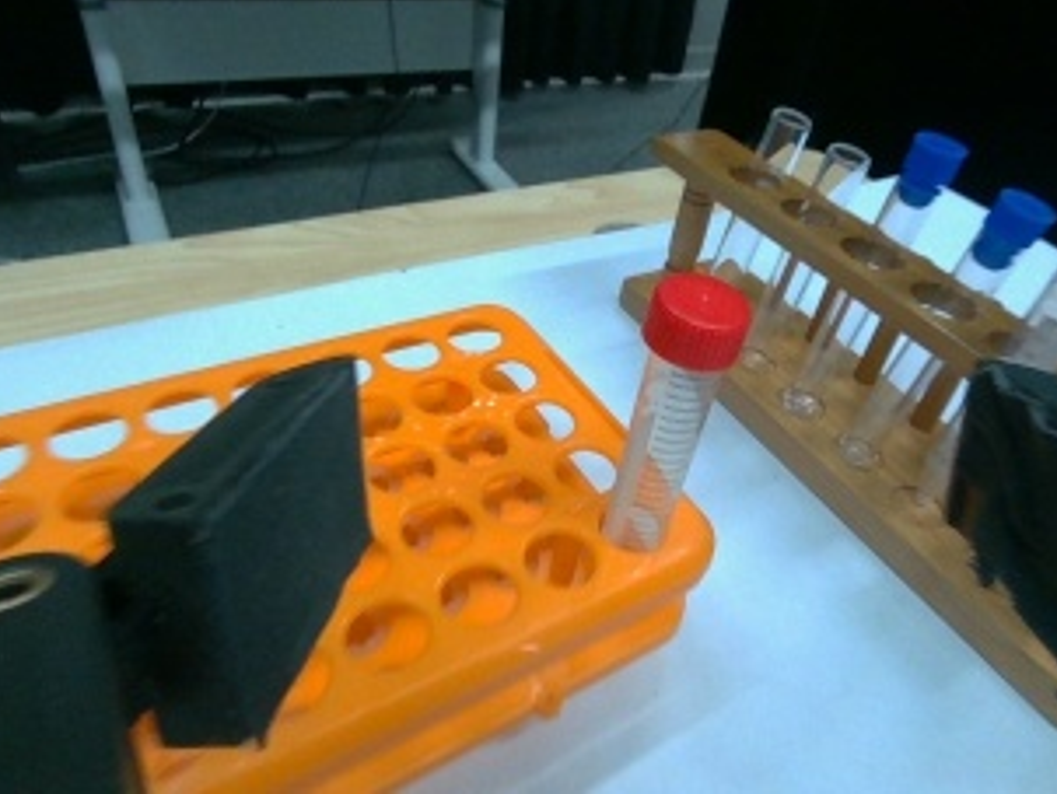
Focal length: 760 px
(1) If the camera rolled a full turn around its lens axis, which side of the image would the wooden rack at (929, 313) be on, right or left?
Solution: Right.
(2) If you were moving the wooden rack at (929, 313) instead, would you move it right or left, as the camera sees it, to put it dead centre?
Solution: Left.
